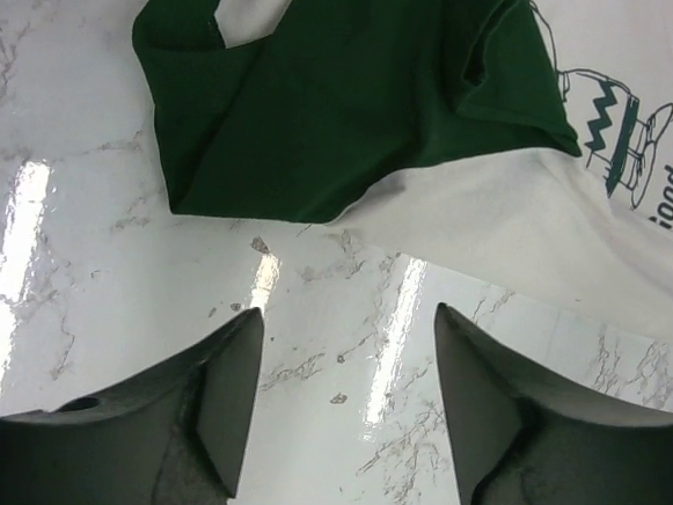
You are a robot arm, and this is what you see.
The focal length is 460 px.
Q1. how far is the spot at pixel <1, 280> from the spot at pixel <45, 209> in real life
A1. 3.4 centimetres

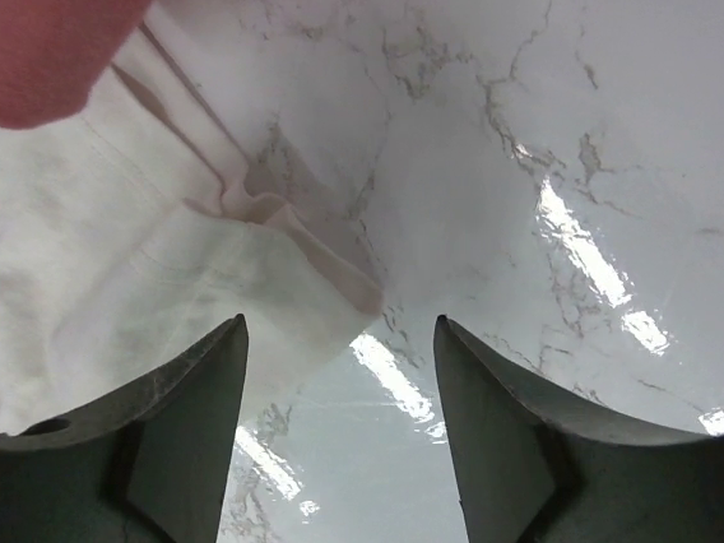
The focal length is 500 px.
Q2. how far is the spot at pixel <706, 207> from the spot at pixel <156, 210> in real life
A2. 16.8 centimetres

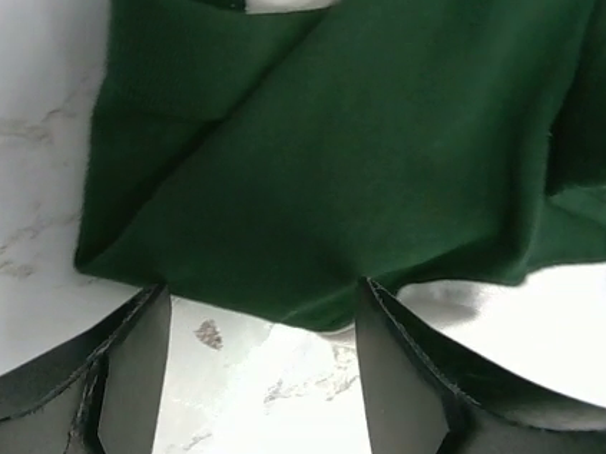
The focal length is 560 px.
Q3. how far is the spot at pixel <125, 418> from the spot at pixel <473, 423> in real life
A3. 6.4 centimetres

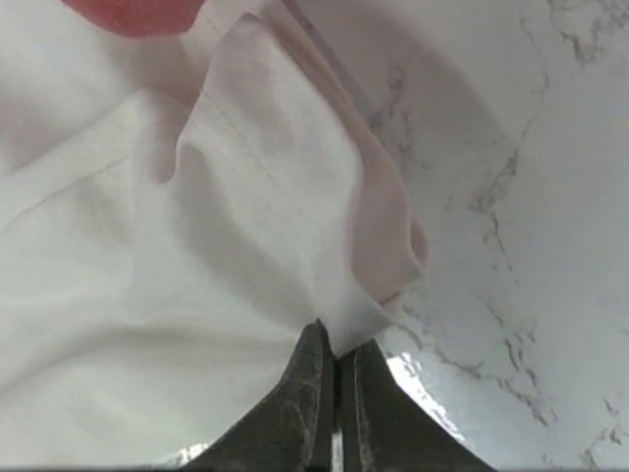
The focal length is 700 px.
Q4. how far is the spot at pixel <114, 0> from the spot at pixel <255, 8> in real life
A4. 6.8 centimetres

